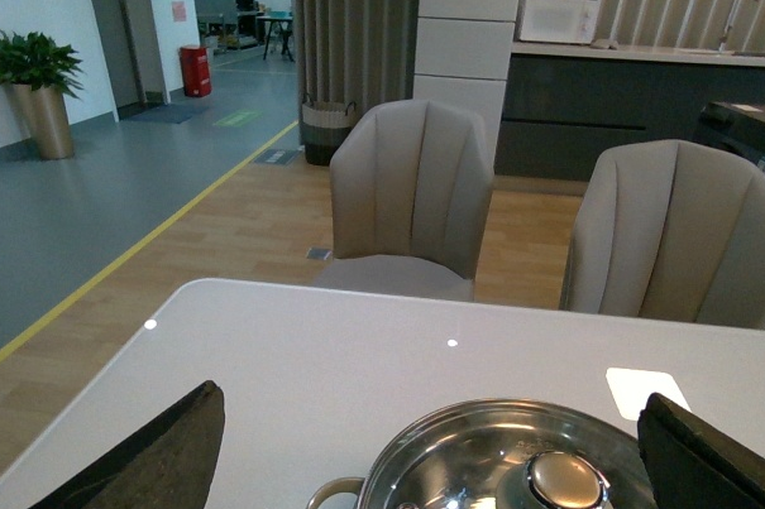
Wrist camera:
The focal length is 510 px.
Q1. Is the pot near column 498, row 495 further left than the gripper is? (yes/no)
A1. No

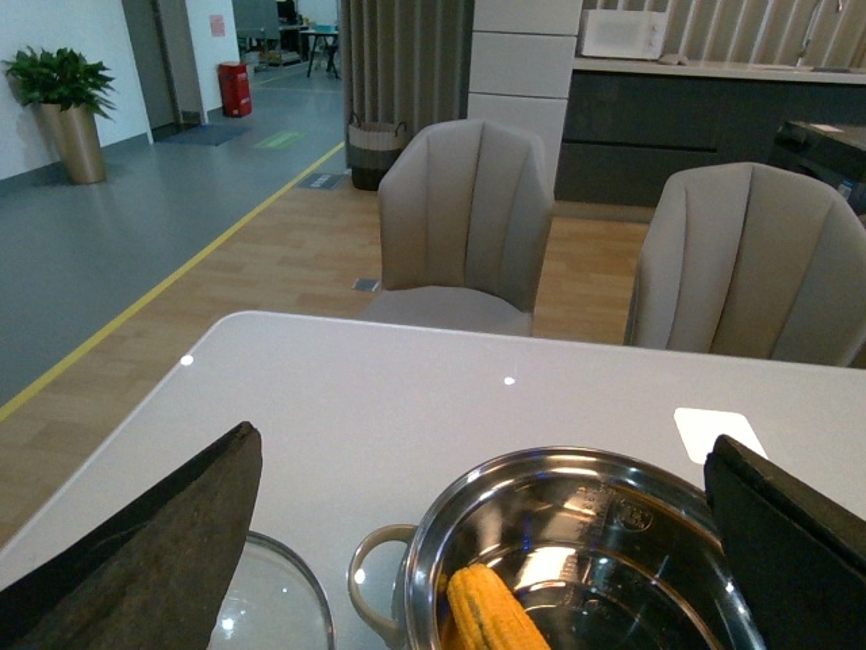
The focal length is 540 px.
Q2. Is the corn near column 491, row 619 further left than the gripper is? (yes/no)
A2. No

